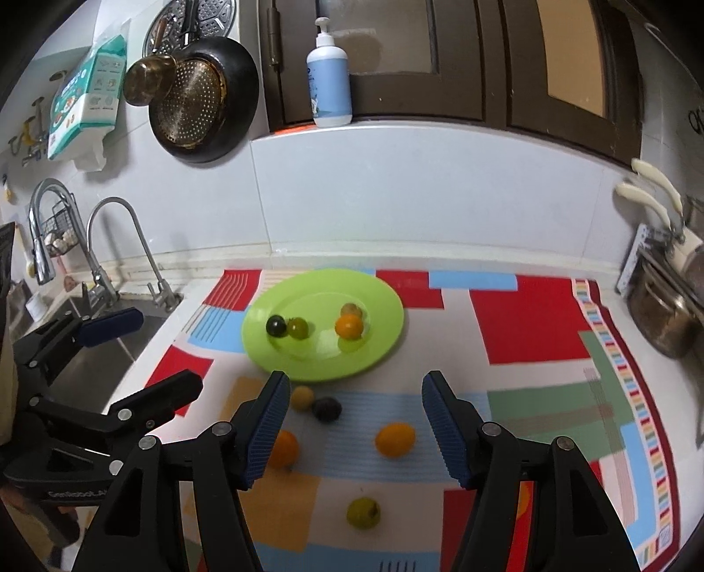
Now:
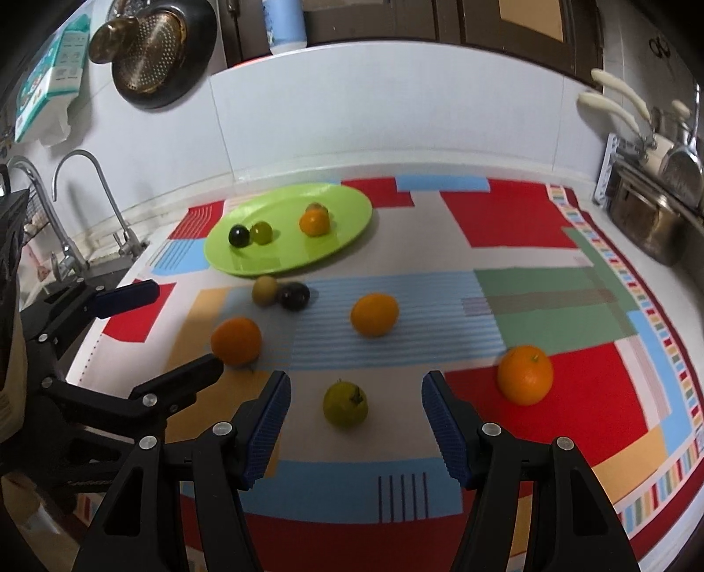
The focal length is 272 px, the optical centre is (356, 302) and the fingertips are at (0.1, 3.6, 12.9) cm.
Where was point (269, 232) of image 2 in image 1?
[306, 327]
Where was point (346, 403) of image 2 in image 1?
[365, 514]
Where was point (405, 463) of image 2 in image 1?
[402, 554]
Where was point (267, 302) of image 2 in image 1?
[302, 409]
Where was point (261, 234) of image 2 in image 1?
[298, 331]
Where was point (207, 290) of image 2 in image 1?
[245, 379]
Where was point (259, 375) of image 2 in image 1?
[295, 475]
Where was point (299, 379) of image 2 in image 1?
[329, 485]
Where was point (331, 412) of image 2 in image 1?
[353, 519]
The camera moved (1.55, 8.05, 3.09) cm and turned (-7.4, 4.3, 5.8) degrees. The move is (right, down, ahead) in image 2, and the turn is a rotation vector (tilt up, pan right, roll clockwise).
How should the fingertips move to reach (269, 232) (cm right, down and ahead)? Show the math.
In image 1: (306, 327)
Lens distortion: too large to triangulate
Depth ≈ 29.9 cm
Right of the camera ≈ -10.1 cm
Down from the camera ≈ -8.2 cm
From the fingertips = (right, down, depth) - fingertips = (-10.1, -8.2, 29.9) - (0.1, 3.6, 12.9) = (-10.2, -11.8, 17.0) cm
Between the fingers? no
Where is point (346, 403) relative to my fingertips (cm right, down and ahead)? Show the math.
In image 1: (365, 514)
Lens distortion: too large to triangulate
Depth ≈ 14.8 cm
Right of the camera ≈ -0.6 cm
Down from the camera ≈ 5.8 cm
From the fingertips = (right, down, depth) - fingertips = (-0.6, 5.8, 14.8) - (0.1, 3.6, 12.9) = (-0.7, 2.2, 1.9) cm
Between the fingers? no
